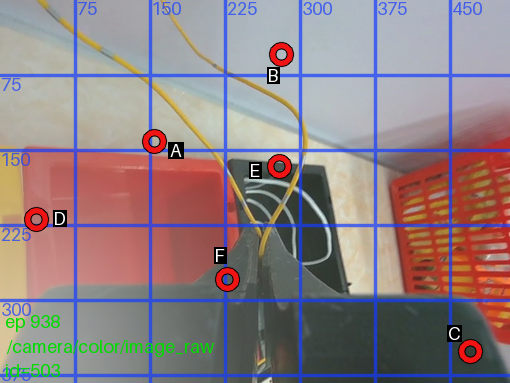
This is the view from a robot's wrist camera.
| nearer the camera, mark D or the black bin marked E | Mark D. |
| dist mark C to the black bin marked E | 22.7 cm. |
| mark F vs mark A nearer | Mark F. |
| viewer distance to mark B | 28.7 cm. |
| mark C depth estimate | 2.9 cm. |
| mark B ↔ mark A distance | 14.0 cm. |
